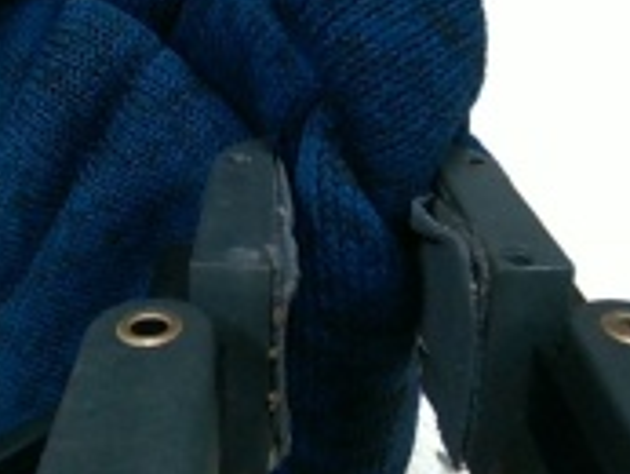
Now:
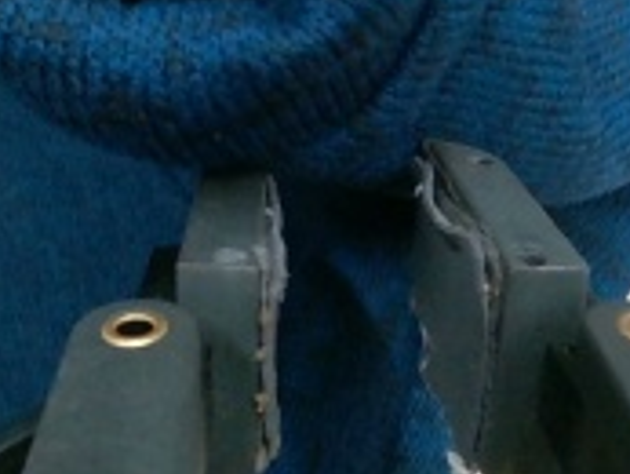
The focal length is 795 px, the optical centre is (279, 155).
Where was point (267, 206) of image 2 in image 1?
on the gripper
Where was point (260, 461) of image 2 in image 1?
on the gripper
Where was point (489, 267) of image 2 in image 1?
on the gripper
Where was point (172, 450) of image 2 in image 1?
on the gripper
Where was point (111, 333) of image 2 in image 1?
on the gripper
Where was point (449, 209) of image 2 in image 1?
on the gripper
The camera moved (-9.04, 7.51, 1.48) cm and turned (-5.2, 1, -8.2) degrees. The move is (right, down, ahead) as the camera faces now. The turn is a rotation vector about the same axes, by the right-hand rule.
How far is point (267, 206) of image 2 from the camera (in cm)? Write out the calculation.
In image 1: it moves with the camera, so can't triangulate
Depth: about 9.1 cm
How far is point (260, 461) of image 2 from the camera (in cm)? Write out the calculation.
In image 1: it moves with the camera, so can't triangulate
Depth: about 8.1 cm
